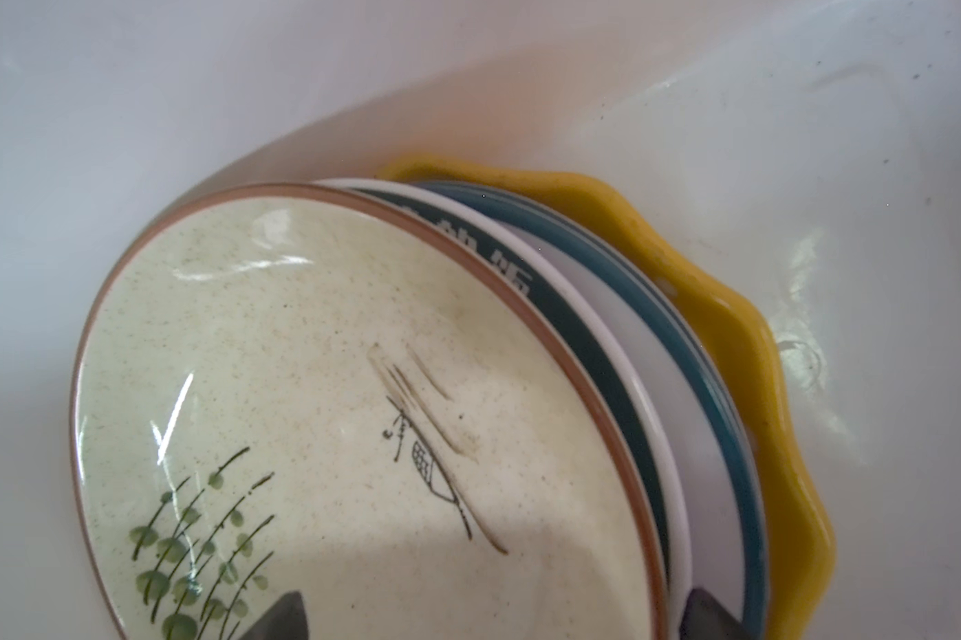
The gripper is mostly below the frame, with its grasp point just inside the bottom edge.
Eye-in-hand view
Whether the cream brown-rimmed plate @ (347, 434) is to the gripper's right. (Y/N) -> N
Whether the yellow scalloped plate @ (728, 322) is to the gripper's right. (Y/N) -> Y
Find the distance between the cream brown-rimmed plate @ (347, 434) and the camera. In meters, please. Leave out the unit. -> 0.134
